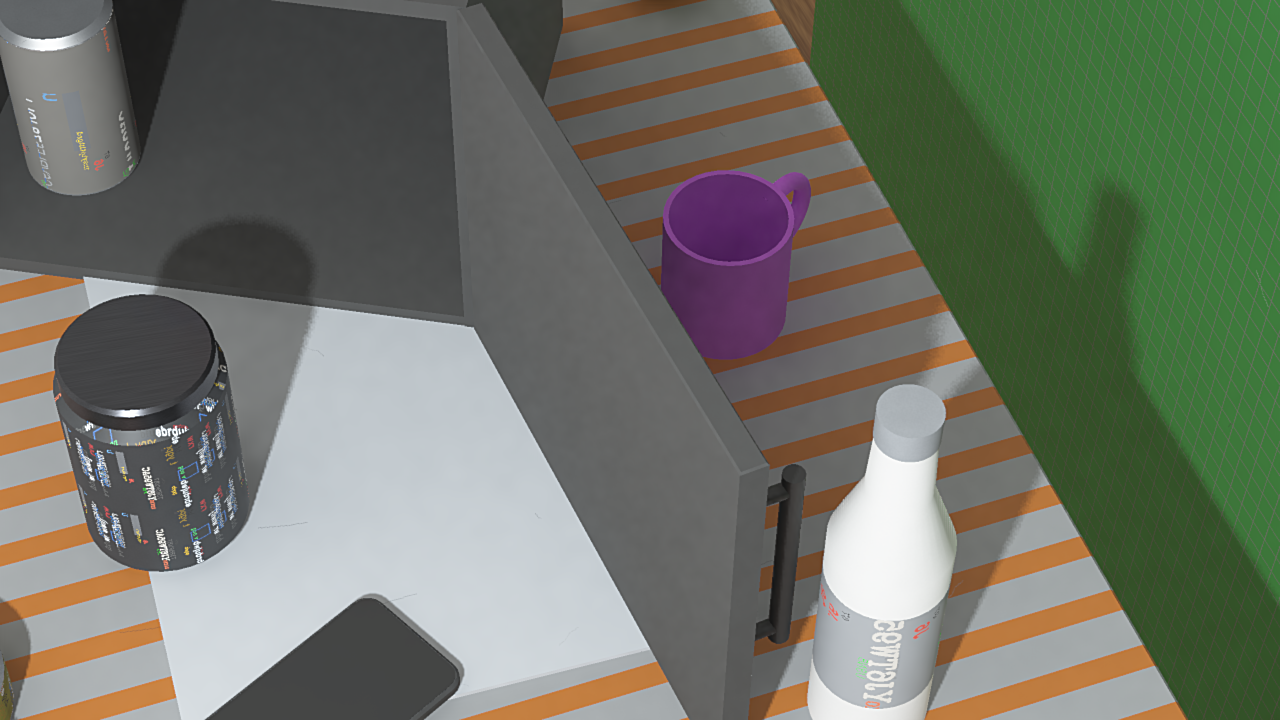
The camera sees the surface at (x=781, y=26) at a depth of five feet.
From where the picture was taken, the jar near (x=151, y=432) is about four feet away.
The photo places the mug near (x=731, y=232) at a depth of five feet.
